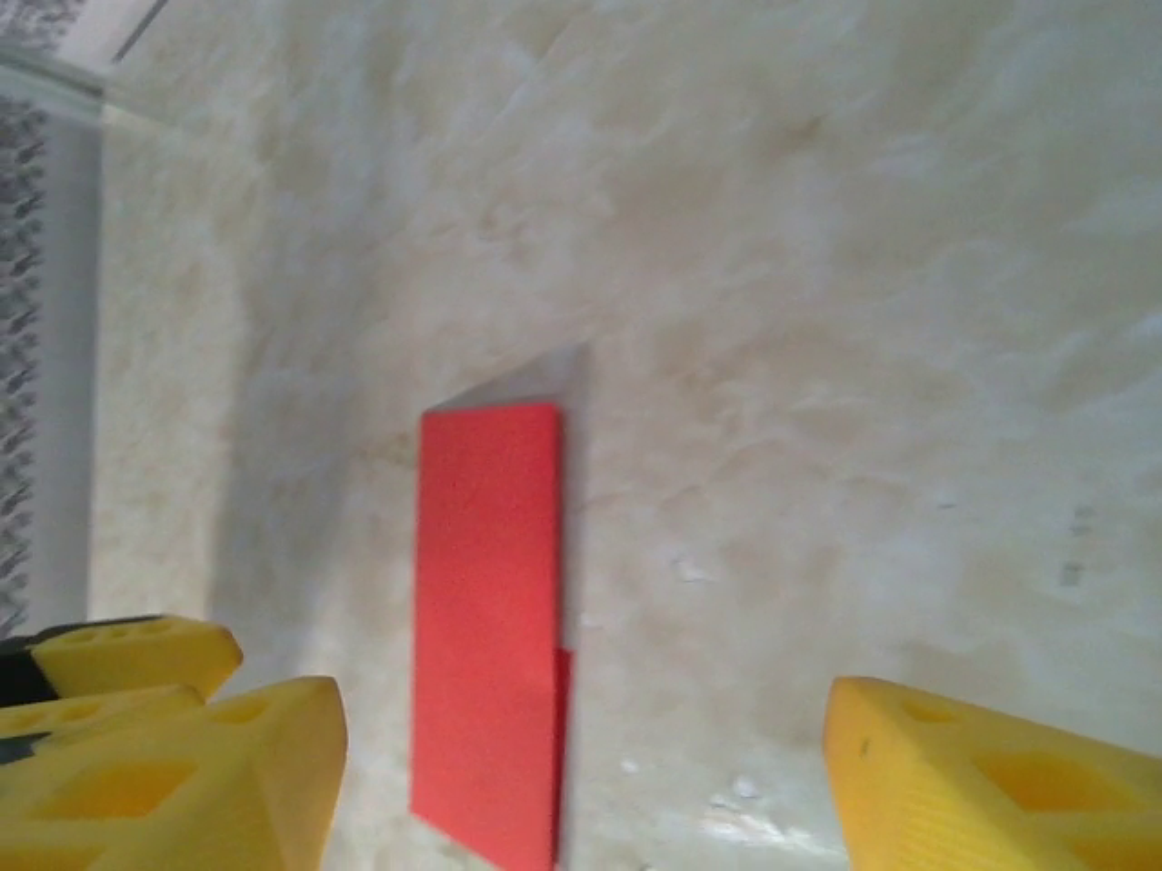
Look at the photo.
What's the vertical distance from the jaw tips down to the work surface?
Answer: Approximately 147 millimetres
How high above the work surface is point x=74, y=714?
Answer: Approximately 160 millimetres
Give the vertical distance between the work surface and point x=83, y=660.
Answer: Approximately 143 millimetres
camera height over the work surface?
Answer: Approximately 220 millimetres
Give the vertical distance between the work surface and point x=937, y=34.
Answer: Approximately 0 millimetres
